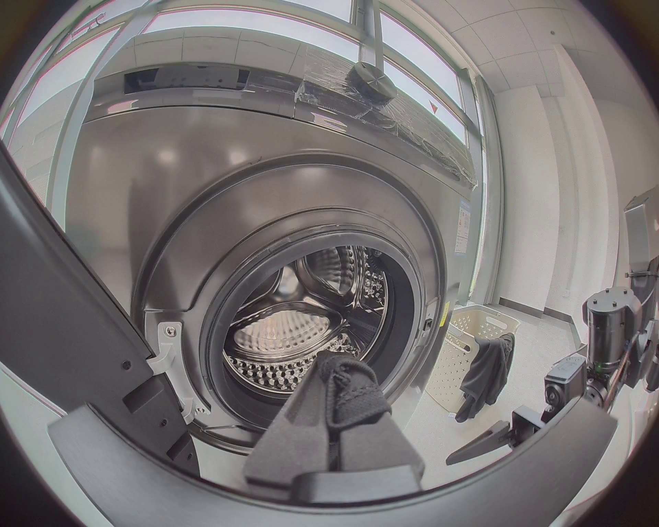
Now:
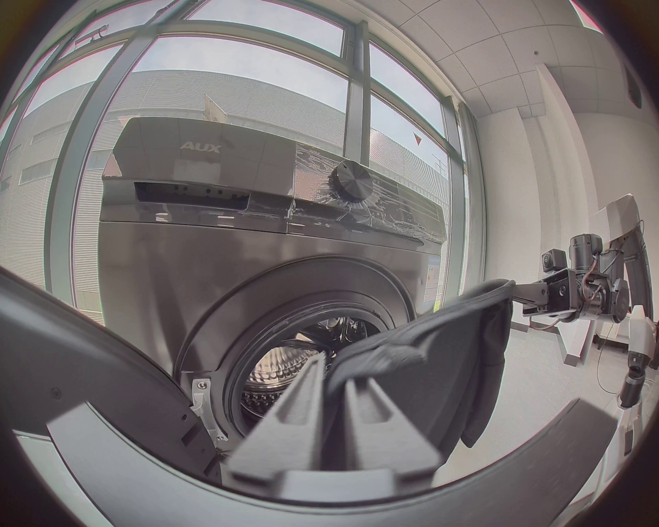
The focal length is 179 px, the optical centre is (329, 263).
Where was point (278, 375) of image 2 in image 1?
[283, 345]
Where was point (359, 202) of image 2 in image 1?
[382, 105]
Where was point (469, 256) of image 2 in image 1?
[485, 234]
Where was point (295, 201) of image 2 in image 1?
[304, 84]
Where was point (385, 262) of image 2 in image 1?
[415, 186]
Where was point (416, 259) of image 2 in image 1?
[447, 195]
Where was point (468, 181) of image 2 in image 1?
[486, 157]
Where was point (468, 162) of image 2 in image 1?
[486, 137]
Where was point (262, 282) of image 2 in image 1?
[256, 178]
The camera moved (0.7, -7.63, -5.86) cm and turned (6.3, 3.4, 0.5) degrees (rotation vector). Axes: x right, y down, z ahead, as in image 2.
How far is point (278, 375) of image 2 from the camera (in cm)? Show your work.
In image 1: (283, 345)
Lens distortion: too large to triangulate
Depth ≈ 51.3 cm
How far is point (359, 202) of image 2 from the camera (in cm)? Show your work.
In image 1: (382, 105)
Lens distortion: too large to triangulate
Depth ≈ 23.5 cm
